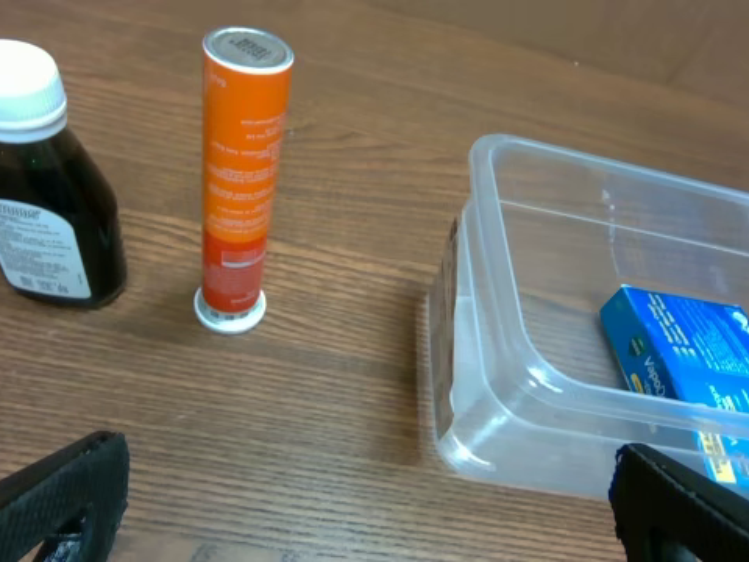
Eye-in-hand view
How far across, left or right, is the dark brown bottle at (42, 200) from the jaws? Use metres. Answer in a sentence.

The side-to-side move that centers the gripper on the dark brown bottle at (42, 200) is 0.118 metres to the left.

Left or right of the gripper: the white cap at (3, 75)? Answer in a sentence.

Compared with the jaws, the white cap at (3, 75) is off to the left.

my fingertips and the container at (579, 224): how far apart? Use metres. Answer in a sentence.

The distance from the fingertips to the container at (579, 224) is 0.205 metres.

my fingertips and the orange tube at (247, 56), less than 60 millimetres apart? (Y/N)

N

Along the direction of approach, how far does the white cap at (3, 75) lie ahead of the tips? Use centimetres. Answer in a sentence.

The axial distance from the jaws to the white cap at (3, 75) is 9.8 centimetres.

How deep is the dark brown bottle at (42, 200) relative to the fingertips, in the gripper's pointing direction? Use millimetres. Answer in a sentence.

Ignoring sideways offset, the dark brown bottle at (42, 200) is ahead of the fingertips along the tool axis by 106 millimetres.

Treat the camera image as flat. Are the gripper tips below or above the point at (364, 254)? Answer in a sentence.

The gripper tips appear below the point at (364, 254) in the camera image.

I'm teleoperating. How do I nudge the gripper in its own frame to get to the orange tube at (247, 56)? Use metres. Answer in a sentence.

The gripper should go 0.036 metres to the left, 0.066 metres up and 0.094 metres forward.

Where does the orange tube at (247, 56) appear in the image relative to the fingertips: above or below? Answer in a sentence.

The orange tube at (247, 56) appears above the fingertips in the image.

